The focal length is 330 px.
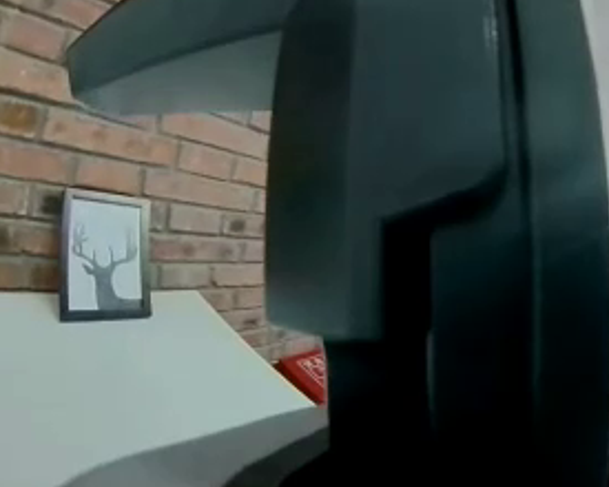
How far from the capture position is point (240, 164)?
736 millimetres

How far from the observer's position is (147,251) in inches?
24.44

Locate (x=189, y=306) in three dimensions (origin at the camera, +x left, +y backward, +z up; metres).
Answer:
(0.224, -0.685, -0.119)

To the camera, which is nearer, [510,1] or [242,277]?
[510,1]

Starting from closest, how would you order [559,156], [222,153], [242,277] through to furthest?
[559,156], [222,153], [242,277]

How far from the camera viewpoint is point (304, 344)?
1.031m

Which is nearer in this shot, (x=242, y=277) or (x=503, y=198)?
(x=503, y=198)

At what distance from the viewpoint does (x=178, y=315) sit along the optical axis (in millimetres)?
644

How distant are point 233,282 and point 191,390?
369 mm

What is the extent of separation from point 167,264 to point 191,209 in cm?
11.7

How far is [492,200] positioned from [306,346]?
3.409 feet

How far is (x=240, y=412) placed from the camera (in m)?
0.433

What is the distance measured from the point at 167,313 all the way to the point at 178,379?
18.7 centimetres

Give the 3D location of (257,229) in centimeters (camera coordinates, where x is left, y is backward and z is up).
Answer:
(10.6, -81.2, 3.2)

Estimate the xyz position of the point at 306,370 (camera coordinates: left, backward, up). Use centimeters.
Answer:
(0.8, -93.4, -34.9)

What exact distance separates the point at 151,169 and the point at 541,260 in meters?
0.684

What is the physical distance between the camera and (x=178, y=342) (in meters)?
0.562

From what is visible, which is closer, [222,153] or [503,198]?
[503,198]

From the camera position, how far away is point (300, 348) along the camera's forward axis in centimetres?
102.5

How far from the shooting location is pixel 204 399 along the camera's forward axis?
44.9 centimetres

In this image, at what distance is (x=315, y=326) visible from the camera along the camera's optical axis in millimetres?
72

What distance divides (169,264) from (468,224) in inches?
28.53

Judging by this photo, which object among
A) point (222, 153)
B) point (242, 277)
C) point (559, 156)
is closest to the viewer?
point (559, 156)
